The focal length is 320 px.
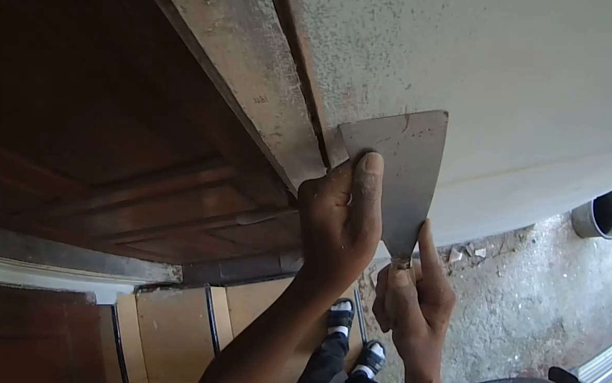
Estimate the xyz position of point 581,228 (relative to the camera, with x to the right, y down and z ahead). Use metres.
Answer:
(1.714, 0.232, 1.427)

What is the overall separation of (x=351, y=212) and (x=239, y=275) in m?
1.40

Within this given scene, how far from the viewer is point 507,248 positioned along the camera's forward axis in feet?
4.91

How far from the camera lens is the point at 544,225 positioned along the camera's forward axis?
1510mm

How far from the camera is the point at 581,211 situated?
1.38 metres

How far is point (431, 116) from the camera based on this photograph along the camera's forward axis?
19.3 centimetres

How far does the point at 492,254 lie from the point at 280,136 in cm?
169.9

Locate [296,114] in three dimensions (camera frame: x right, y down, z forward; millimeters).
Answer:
(-6, -46, 188)

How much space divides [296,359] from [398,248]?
50.57 inches

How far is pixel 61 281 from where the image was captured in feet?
2.55

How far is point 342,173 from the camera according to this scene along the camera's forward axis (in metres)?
0.21

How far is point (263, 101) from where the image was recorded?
16.9 cm

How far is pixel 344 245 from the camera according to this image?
0.690 feet

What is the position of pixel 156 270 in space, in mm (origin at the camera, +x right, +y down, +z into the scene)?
(-657, 348, 1268)

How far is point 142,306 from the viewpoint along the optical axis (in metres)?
1.24
